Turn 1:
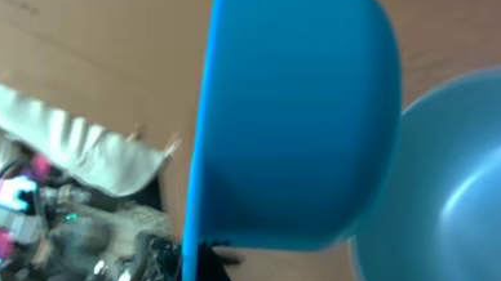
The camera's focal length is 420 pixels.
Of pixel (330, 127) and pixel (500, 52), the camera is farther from pixel (500, 52).
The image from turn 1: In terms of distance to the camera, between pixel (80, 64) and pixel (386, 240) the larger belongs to pixel (80, 64).
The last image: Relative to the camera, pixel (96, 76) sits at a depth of 94.2 cm.
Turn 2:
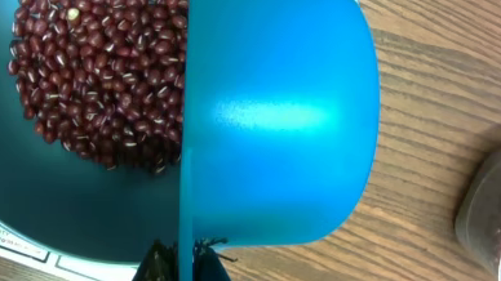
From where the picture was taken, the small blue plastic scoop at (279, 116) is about 9.7 cm away.
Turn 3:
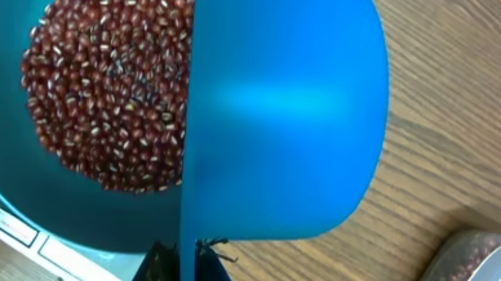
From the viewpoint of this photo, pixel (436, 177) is 32.7 cm away.
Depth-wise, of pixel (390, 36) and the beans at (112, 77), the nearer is the beans at (112, 77).
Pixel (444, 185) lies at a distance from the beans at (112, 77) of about 25.0 cm.
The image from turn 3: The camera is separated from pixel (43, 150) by 22.1 cm.
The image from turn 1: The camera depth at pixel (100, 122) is 99.9 cm.
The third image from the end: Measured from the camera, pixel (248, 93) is 9.0 cm away.
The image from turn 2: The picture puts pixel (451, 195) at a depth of 31.9 cm.
